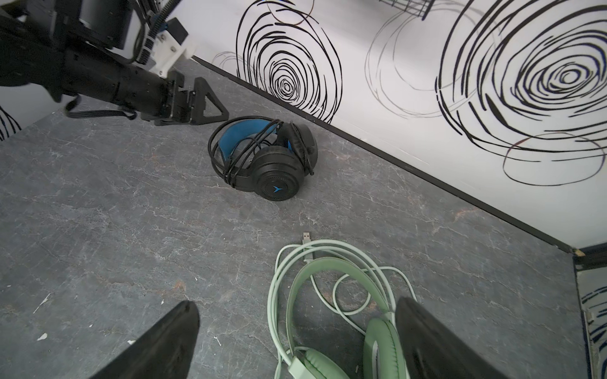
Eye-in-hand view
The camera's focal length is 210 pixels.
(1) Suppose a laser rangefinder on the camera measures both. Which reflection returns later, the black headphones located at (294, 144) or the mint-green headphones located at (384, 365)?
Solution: The black headphones.
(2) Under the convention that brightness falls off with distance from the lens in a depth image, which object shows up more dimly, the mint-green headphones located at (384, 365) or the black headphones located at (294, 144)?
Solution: The black headphones.
